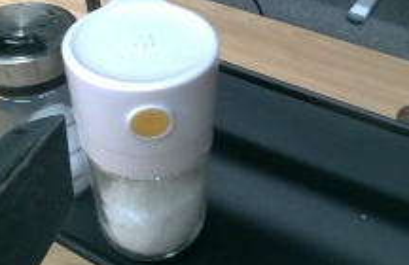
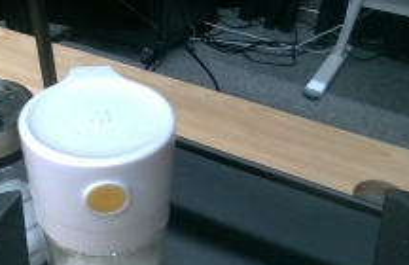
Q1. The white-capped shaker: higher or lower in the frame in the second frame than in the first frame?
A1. lower

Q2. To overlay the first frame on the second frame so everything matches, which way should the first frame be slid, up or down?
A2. down

